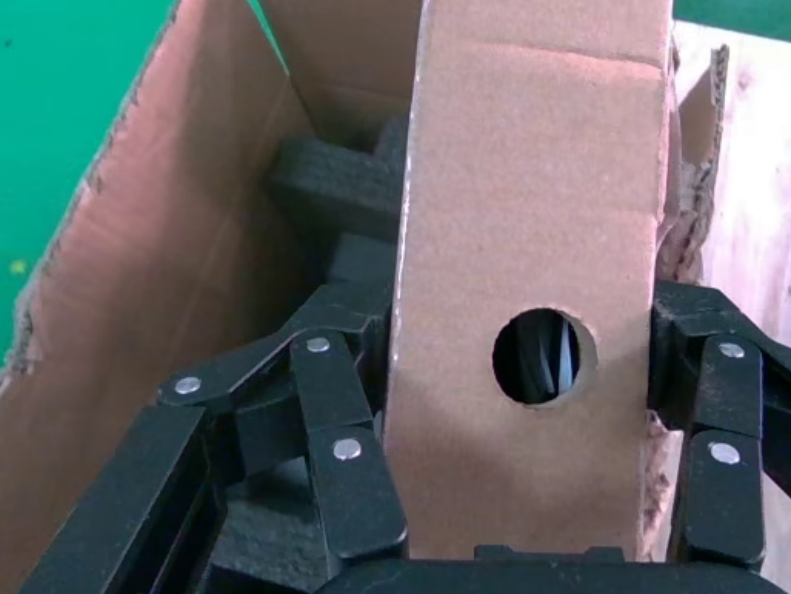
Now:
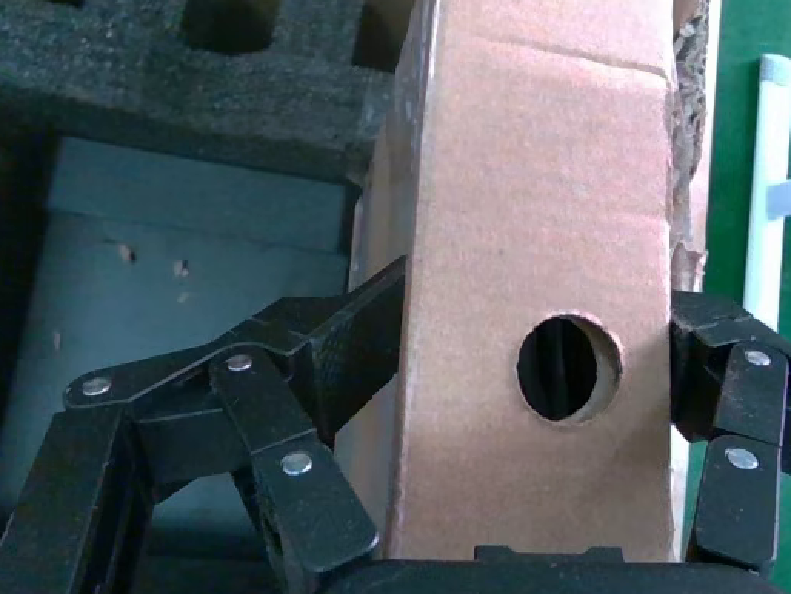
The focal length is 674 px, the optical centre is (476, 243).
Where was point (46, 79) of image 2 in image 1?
[350, 194]
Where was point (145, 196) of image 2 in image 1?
[388, 273]
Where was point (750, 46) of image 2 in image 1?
out of view
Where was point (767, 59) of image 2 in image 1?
out of view
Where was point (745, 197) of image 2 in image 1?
out of view
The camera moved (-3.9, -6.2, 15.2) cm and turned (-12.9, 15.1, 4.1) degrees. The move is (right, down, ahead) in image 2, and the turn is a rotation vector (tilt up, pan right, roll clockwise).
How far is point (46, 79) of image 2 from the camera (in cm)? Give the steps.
In image 1: (350, 194)
Lens distortion: small
Corrected for the turn = (350, 194) rotated by (12.9, -15.1, -4.1) degrees = (131, 41)
Parallax in x = 131 - 46 = 85 px
Pixels from centre = 131 - 476 = -345 px
Depth = (focal length * move right - pixels from centre * move ahead) / parallax = (674 * (-3.9) - (-345) * 15.2) / 85 = (-2628.6 - (-5244)) / 85 = 2615.4 / 85 = 30.8 cm
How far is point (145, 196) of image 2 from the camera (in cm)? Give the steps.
In image 1: (388, 273)
Lens distortion: small
Corrected for the turn = (388, 273) rotated by (12.9, -15.1, -4.1) degrees = (190, 129)
Parallax in y = 129 - 196 = -67 px
Pixels from centre = 129 - 243 = -114 px
Depth = (focal length * move down - pixels from centre * move ahead) / parallax = (674 * (-6.2) - (-114) * 15.2) / (-67) = (-4178.8 - (-1732.8)) / (-67) = -2446 / (-67) = 36.5 cm
